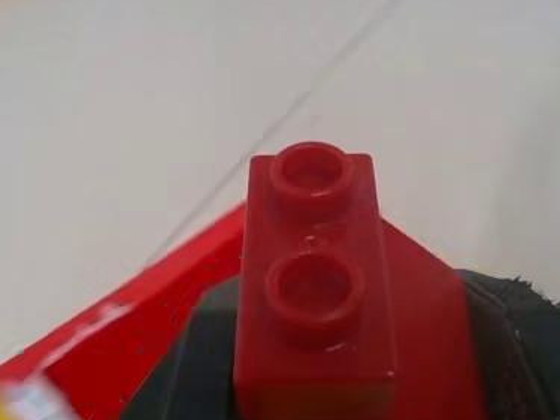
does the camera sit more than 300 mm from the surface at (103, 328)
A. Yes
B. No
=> B
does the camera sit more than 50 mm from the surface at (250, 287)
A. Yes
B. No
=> A
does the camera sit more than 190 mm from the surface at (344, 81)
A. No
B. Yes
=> B
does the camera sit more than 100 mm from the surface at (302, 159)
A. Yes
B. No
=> B
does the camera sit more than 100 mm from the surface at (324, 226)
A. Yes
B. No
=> B
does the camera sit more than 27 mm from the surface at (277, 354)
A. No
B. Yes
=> B
